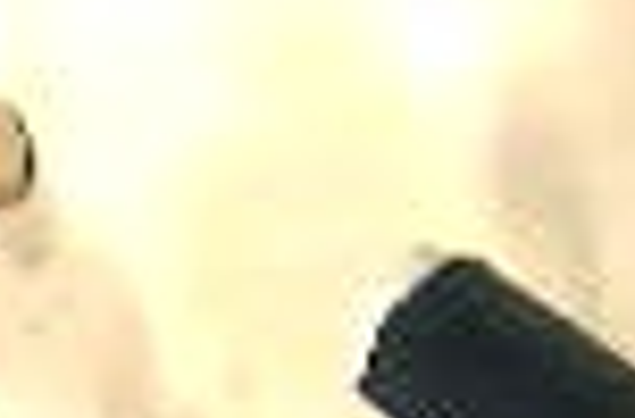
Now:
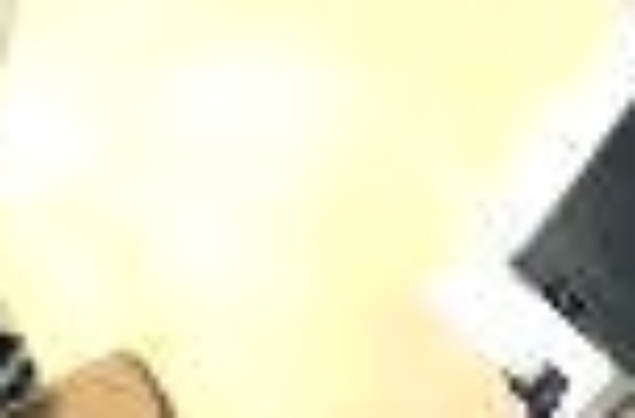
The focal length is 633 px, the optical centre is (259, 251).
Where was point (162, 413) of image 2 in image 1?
[23, 163]
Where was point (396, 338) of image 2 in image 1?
[313, 58]
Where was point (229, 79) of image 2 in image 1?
out of view
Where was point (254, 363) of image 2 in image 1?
[158, 97]
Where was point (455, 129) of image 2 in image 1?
out of view
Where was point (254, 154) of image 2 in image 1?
out of view
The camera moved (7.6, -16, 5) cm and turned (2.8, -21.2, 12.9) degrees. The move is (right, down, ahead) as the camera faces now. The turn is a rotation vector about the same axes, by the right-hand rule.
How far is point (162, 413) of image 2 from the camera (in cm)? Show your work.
Same point in image 1: (23, 163)
Lens distortion: too large to triangulate
Depth by eye ≈ 52.8 cm
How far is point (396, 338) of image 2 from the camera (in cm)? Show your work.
Same point in image 1: (313, 58)
Lens distortion: small
Corrected for the turn = (313, 58) rotated by (-2.8, 21.2, -12.9) degrees = (516, 40)
Shift in y = 40 − 338 = -298 px
Pixels from centre = 40 − 251 = -211 px
Depth = (focal length × move down − pixels from centre × move ahead) / shift = (633 × (-16) − (-211) × 5) / (-298) = (-10128 − (-1055)) / (-298) = -9073 / (-298) = 30.4 cm
